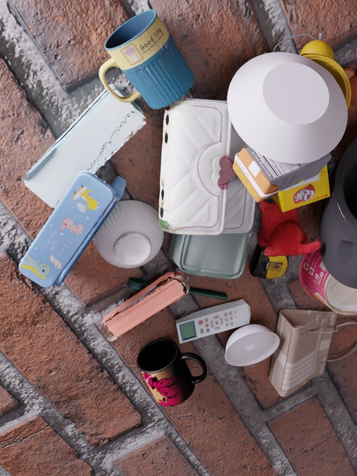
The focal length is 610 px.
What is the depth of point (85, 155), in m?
0.862
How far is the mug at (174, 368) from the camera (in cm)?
113.0
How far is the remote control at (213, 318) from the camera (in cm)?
113.5
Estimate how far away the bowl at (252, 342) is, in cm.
117.0
